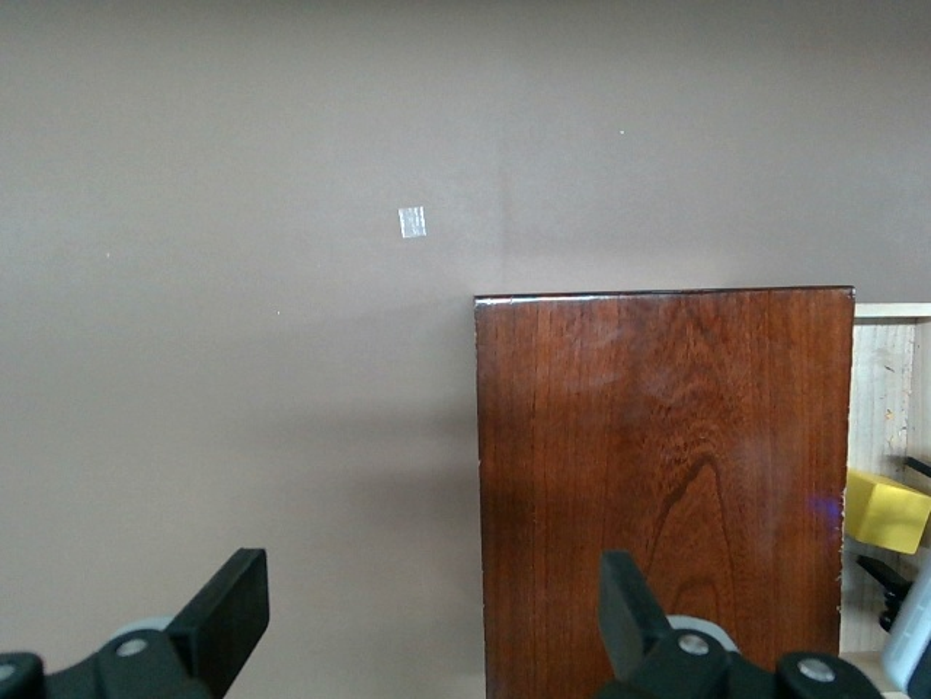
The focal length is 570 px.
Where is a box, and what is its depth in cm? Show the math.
Location: (662, 481)
Endpoints: (481, 498), (843, 488)
Span in the image = sqrt((843 - 481)^2 + (498 - 488)^2) = 362 px
Physical span ≈ 25.2 cm
Distance = focal length * physical span / span in the image = 570 * 25.2 / 362 = 39.7 cm
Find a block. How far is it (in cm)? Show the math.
Location: (885, 511)
Endpoints: (874, 546), (892, 479)
Span in the image = sqrt((892 - 874)^2 + (546 - 479)^2) = 69 px
Physical span ≈ 5.5 cm
Distance = focal length * physical span / span in the image = 570 * 5.5 / 69 = 45.4 cm
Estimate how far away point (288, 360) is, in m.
0.584
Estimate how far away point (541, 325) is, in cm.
37.4
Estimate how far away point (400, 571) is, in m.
0.608
